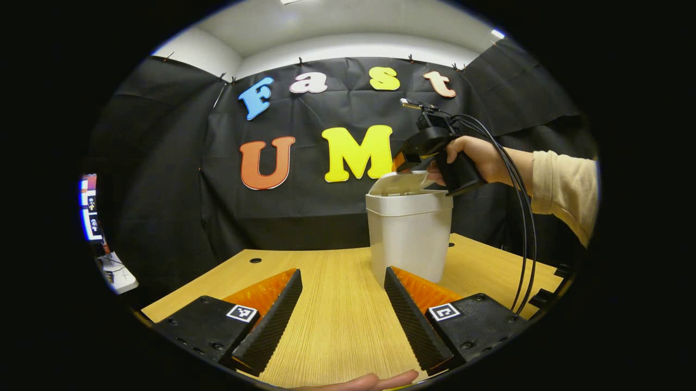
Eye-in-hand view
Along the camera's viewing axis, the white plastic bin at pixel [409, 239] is 34.5 cm out.
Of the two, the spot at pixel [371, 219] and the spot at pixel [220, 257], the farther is the spot at pixel [220, 257].
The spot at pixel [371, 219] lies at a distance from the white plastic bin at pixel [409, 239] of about 13.1 cm.
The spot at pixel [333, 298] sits 36.7 cm from the camera.
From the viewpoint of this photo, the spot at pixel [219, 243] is 72.4 cm away.
